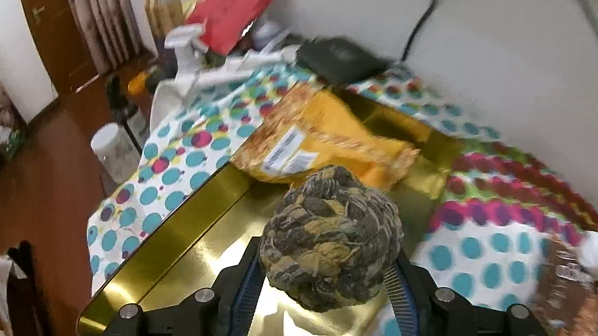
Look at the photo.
Towing the brown woven ball and the yellow packet located at (311, 131) away from the lens together, is the brown woven ball the trailing one? yes
With y growing downward, would a filter keeping objects whose y is smaller than the y of the yellow packet located at (311, 131) keep the brown woven ball? no
To make 'the brown woven ball is ___ the camera than the yellow packet located at (311, 131)' true, which would you put in the blank, farther from or closer to? closer to
If a horizontal line sweeps up the photo from its bottom edge, which would it touch first, the brown woven ball or the yellow packet located at (311, 131)? the brown woven ball
